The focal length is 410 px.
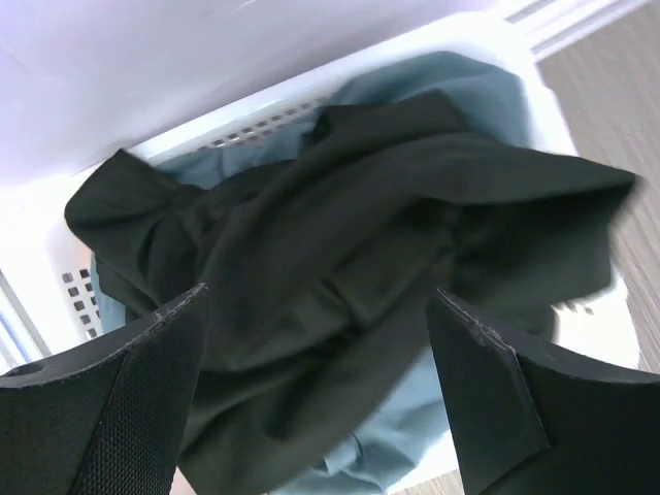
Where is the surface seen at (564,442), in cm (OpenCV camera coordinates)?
(3.9, 3.3, 6.7)

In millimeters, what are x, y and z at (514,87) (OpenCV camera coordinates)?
(108, -96, 237)

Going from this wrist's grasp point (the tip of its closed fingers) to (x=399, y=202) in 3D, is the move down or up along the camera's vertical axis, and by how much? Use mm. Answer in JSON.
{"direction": "up", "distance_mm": 38}

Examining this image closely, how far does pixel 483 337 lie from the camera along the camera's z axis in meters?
0.100

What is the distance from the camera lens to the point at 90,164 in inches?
10.05

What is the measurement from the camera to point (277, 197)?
0.195m

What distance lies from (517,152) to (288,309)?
124 millimetres

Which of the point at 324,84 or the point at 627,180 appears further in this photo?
the point at 324,84

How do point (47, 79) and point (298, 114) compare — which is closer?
point (47, 79)

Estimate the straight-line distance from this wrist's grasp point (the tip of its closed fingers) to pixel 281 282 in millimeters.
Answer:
38

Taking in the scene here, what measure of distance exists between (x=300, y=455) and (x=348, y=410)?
35 millimetres

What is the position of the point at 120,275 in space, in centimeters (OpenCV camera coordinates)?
(-12.0, 1.5, 22.9)

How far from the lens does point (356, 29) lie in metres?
0.256

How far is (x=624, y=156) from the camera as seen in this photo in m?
0.356

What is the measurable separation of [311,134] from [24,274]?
20.7cm

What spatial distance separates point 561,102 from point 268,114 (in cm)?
26.5

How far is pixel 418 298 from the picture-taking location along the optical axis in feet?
0.642

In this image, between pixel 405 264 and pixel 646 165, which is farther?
pixel 646 165

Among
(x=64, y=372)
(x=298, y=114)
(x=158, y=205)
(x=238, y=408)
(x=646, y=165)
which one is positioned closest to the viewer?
(x=64, y=372)

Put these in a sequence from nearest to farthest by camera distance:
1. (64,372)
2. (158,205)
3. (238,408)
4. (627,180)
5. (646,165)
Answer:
1. (64,372)
2. (627,180)
3. (238,408)
4. (158,205)
5. (646,165)

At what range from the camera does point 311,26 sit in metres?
0.230

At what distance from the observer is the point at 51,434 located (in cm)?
6.2

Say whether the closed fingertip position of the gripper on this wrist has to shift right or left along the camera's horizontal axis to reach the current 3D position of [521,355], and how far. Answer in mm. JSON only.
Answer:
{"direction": "right", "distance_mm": 44}

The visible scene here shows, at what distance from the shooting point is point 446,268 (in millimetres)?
200

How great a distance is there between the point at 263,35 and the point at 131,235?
133 mm

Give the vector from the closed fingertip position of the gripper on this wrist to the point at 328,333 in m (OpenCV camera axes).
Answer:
(0.002, 0.022, 0.046)

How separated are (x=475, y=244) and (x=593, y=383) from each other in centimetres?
14.9
